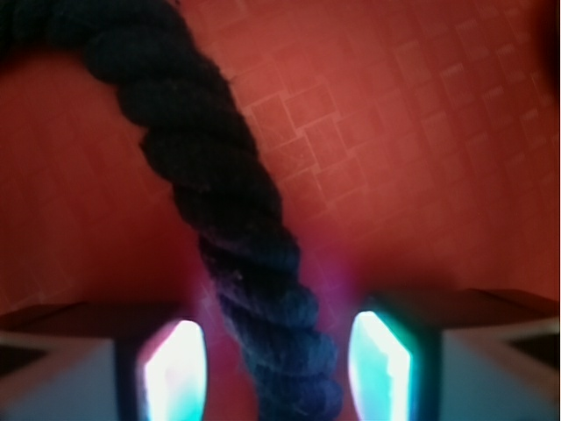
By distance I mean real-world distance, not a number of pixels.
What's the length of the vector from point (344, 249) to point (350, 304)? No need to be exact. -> 13 millimeters
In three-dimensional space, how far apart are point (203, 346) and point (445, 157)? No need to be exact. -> 69 millimeters
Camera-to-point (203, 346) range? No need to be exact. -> 65 millimeters
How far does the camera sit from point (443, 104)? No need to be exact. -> 61 millimeters
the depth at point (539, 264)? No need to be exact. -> 68 millimeters
